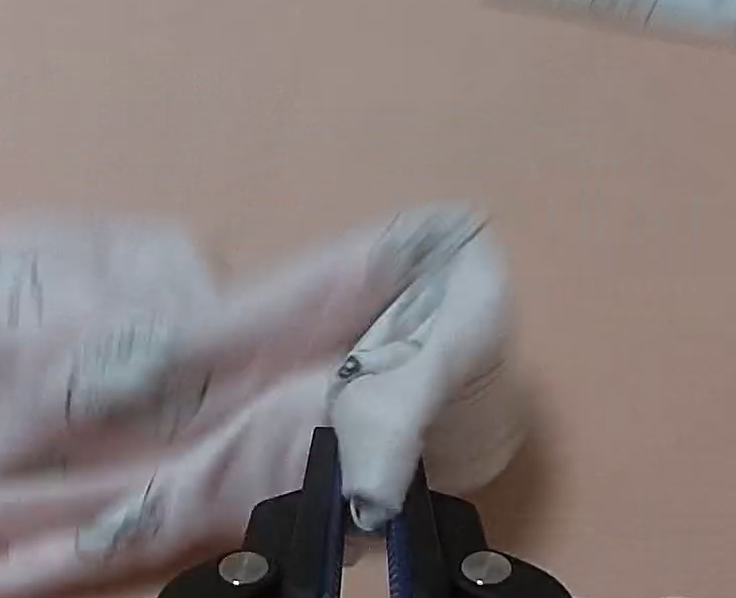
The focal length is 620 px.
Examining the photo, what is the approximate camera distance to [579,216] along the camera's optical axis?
0.832 feet

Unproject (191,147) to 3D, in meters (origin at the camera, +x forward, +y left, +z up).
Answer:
(0.289, 0.086, 0.073)

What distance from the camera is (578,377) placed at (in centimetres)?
21.4

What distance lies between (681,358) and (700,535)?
0.068 metres

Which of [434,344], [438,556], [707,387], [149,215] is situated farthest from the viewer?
[149,215]

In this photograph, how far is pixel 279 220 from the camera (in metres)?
0.256

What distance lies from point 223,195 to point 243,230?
0.024 metres

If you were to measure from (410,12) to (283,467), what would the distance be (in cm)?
29.4

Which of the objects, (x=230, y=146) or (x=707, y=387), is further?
(x=230, y=146)

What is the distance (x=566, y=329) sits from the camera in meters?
0.225

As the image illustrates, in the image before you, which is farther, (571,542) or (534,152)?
(534,152)

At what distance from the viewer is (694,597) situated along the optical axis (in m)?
0.165

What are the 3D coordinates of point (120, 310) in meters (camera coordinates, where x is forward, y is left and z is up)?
(0.166, 0.070, -0.003)

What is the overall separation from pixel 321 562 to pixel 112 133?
0.283 metres

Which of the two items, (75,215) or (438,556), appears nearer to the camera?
(438,556)

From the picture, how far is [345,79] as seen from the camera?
12.30 inches

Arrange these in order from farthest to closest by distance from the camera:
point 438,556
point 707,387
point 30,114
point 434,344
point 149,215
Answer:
point 30,114 > point 149,215 > point 707,387 > point 434,344 > point 438,556

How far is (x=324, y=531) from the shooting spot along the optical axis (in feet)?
0.295

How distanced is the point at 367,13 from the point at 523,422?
26.4 centimetres

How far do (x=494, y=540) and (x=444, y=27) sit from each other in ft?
0.918

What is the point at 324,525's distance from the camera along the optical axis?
9.1 centimetres

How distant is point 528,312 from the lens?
230mm

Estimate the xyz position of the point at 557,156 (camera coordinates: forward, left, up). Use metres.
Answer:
(0.274, -0.087, 0.065)
